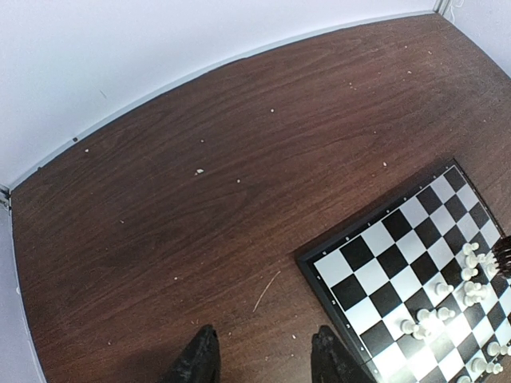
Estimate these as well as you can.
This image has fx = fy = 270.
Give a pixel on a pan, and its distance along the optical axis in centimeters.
I can't answer that: there isn't a pan in the photo.
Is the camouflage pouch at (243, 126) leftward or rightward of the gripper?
I'd need a view that shows the camouflage pouch, and this one doesn't.
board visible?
yes
